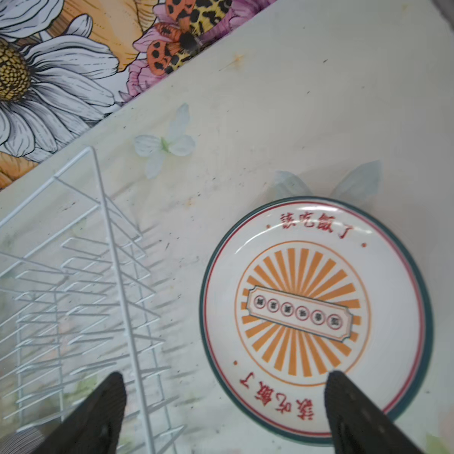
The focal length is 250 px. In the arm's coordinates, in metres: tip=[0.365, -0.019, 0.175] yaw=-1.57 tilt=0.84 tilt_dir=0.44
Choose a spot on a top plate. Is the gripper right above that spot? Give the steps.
Top plate: at (314, 298)
Spot straight below the gripper: (292, 345)
Offset right in the image ≈ 0.021 m
Offset up in the image ≈ 0.035 m
Image right, in the arm's axes = (cos(yaw), sin(yaw)) = (cos(-1.57), sin(-1.57)) = (0.001, -1.000)
Image up, in the arm's axes = (-sin(yaw), cos(yaw)) = (1.000, 0.001)
Move = offset right · image right + offset up · image up = 0.021 · (0.001, -1.000) + 0.035 · (1.000, 0.001) = (0.035, -0.021) m
Target = tip + move = (0.365, -0.019) + (0.035, -0.021) = (0.400, -0.040) m
Distance to move = √(0.035² + (-0.021)²) = 0.041 m
Lined up (within 0.02 m)? 0.041 ≥ 0.02, so no
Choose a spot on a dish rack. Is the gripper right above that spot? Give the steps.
Dish rack: at (49, 287)
Spot straight below the gripper: (292, 345)
Offset right in the image ≈ -0.385 m
Offset up in the image ≈ 0.064 m
Image right, in the arm's axes = (cos(yaw), sin(yaw)) = (cos(-1.57), sin(-1.57)) = (0.001, -1.000)
Image up, in the arm's axes = (-sin(yaw), cos(yaw)) = (1.000, 0.001)
Move = offset right · image right + offset up · image up = -0.385 · (0.001, -1.000) + 0.064 · (1.000, 0.001) = (0.064, 0.385) m
Target = tip + move = (0.365, -0.019) + (0.064, 0.385) = (0.429, 0.366) m
Distance to move = √(0.064² + 0.385²) = 0.390 m
Lined up (within 0.02 m)? 0.390 ≥ 0.02, so no
